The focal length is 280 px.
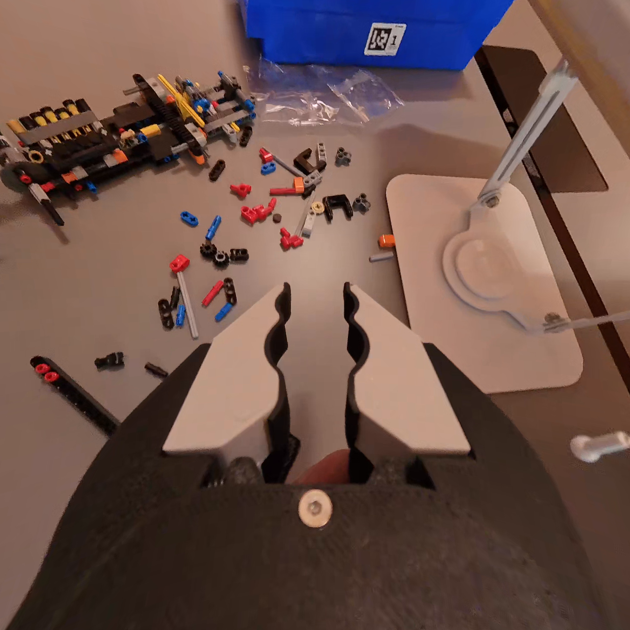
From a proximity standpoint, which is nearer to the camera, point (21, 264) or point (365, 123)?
point (21, 264)

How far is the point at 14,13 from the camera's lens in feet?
0.915

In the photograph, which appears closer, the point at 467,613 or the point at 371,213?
the point at 467,613

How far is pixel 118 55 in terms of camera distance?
0.285 metres

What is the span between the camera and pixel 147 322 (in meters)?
0.215

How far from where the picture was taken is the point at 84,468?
0.182 m

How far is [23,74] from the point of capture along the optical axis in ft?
0.854

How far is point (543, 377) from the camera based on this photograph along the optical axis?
9.87 inches

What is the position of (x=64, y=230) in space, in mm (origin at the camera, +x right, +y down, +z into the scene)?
(-198, -68, 225)

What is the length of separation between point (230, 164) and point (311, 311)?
0.163m

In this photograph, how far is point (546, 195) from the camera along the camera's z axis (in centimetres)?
32.9

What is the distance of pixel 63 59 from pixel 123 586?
425 mm

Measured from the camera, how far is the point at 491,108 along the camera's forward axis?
358 mm

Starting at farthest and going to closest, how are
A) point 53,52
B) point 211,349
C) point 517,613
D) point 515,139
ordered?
point 53,52 → point 515,139 → point 211,349 → point 517,613

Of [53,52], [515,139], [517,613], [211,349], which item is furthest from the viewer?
[53,52]

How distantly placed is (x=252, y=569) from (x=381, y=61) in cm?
46.2

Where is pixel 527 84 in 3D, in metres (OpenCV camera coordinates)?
(0.296, -0.321, 0.387)

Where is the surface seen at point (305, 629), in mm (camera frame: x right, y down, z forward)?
(-1, 42, 38)

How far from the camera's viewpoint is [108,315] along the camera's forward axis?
0.212 metres

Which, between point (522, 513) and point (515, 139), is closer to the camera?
point (522, 513)

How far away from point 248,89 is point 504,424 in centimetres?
37.2

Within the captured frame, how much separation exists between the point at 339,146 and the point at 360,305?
0.254 metres

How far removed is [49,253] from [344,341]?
23.8 centimetres
